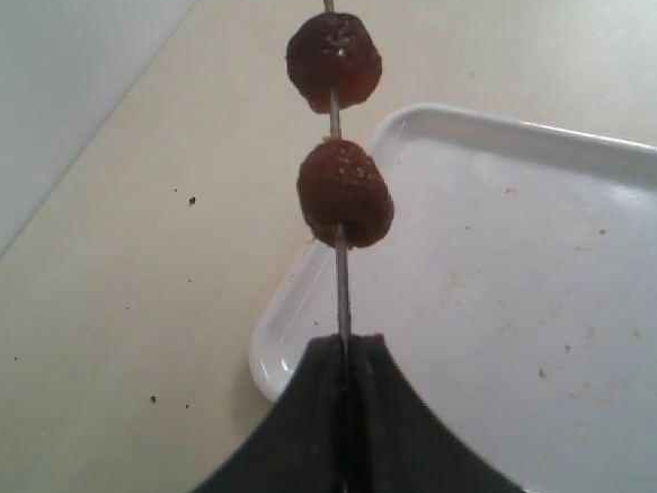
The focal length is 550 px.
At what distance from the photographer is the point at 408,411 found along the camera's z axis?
8.5 centimetres

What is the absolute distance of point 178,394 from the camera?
0.938 ft

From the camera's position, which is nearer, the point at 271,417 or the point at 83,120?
the point at 271,417

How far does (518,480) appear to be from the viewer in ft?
0.74

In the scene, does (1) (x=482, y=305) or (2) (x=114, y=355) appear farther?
(2) (x=114, y=355)

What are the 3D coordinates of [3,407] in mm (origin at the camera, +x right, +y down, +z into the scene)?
(-175, 87, 308)

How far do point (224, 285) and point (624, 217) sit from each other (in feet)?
0.70

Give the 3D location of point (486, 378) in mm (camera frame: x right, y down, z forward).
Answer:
(71, 59, 250)

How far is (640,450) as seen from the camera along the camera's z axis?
221mm

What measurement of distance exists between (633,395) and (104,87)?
391 millimetres

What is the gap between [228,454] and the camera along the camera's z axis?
26.3cm

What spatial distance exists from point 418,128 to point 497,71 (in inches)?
2.67

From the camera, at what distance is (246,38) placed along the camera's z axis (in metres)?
0.44

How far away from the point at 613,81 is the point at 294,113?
7.83 inches

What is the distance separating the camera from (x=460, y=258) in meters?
0.28

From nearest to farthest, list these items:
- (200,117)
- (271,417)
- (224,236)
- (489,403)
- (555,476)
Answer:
1. (271,417)
2. (555,476)
3. (489,403)
4. (224,236)
5. (200,117)

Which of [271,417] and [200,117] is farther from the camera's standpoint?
[200,117]

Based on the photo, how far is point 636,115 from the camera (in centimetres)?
30.9

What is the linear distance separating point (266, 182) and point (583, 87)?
0.657ft

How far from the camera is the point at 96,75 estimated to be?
1.336 ft

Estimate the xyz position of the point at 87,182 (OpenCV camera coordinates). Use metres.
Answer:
(-0.168, -0.045, 0.390)

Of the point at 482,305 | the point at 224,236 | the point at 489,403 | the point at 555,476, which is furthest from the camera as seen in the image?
the point at 224,236

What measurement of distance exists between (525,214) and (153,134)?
263mm
